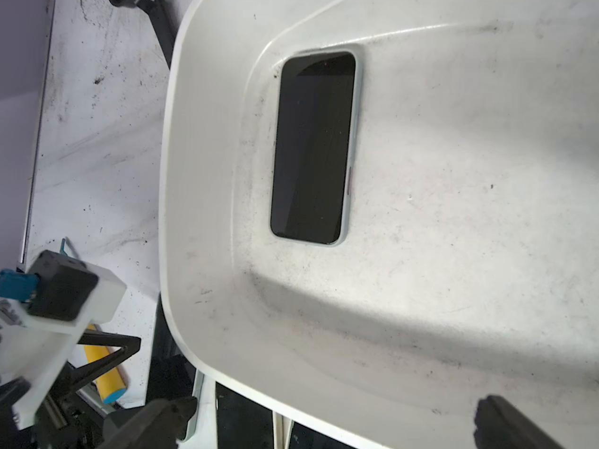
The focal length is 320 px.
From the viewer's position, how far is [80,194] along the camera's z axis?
47.2 cm

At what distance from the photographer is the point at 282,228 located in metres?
0.294

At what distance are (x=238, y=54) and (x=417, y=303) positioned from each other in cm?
25.0

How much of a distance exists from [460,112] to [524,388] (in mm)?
186

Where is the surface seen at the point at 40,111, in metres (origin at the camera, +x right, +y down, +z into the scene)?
(-0.421, -0.171, 0.563)

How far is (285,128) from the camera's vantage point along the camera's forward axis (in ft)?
0.960

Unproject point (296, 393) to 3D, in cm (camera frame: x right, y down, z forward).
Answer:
(-0.1, 10.3, 20.3)

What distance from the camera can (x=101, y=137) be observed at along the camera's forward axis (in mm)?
449

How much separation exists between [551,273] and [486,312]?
0.156 ft

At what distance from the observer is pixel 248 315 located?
0.280 metres

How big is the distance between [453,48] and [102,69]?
435 mm

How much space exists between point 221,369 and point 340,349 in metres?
0.092

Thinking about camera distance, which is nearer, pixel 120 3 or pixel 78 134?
pixel 120 3

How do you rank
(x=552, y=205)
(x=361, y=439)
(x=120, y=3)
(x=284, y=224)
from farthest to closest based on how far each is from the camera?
(x=120, y=3) > (x=284, y=224) > (x=552, y=205) > (x=361, y=439)

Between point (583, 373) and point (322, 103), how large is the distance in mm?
259

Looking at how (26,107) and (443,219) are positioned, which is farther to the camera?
(26,107)

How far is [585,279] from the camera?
0.618ft

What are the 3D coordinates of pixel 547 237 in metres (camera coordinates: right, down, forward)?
(0.166, 0.009, 0.199)

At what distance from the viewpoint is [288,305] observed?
0.294 metres

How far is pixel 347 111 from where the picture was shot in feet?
0.844

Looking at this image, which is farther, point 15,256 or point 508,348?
point 15,256

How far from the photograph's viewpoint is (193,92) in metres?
0.275

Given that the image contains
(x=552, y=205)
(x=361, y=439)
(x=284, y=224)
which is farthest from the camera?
(x=284, y=224)
